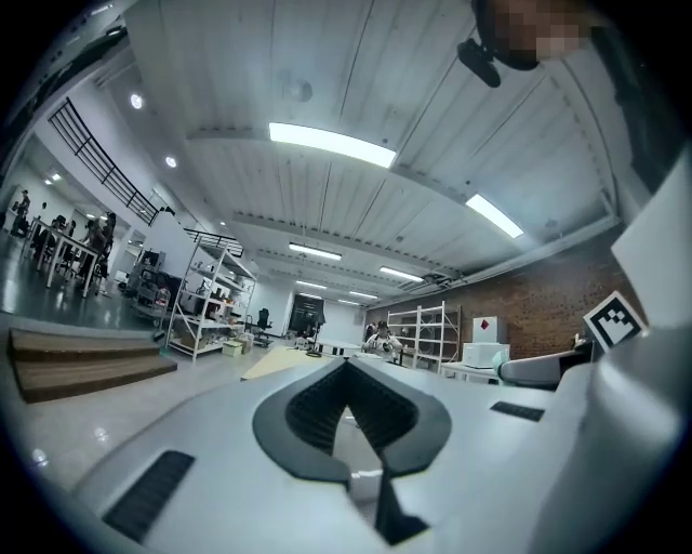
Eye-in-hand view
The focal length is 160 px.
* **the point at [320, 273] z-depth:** 5.39 m
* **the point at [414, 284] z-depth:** 5.08 m
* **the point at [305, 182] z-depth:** 2.24 m
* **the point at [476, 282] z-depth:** 3.57 m
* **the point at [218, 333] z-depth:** 3.21 m
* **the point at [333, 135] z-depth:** 1.18 m
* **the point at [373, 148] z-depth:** 1.25 m
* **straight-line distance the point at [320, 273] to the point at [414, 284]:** 3.11 m
